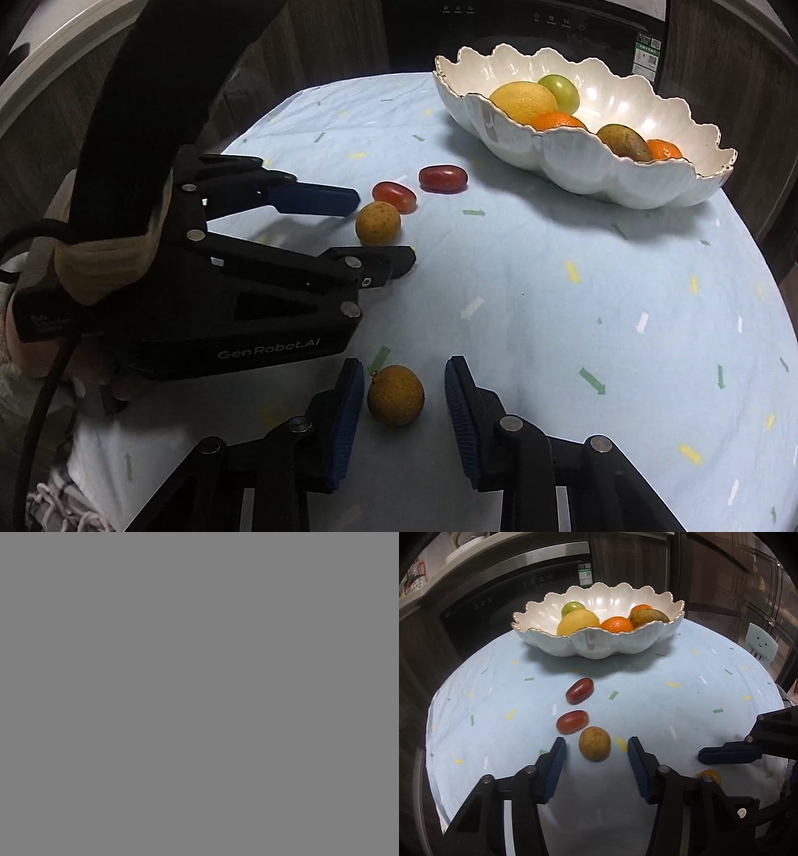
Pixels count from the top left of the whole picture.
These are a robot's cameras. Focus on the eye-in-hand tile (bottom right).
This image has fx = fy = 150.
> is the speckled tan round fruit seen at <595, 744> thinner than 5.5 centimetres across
yes
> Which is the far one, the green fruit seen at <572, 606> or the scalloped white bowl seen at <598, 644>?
the green fruit
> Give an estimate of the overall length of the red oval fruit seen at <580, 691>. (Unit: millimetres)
34 millimetres
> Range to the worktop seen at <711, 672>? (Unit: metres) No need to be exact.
0.17 metres
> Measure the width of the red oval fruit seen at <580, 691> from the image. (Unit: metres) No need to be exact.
0.02 metres
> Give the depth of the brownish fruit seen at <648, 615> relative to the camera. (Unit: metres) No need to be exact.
0.15 metres
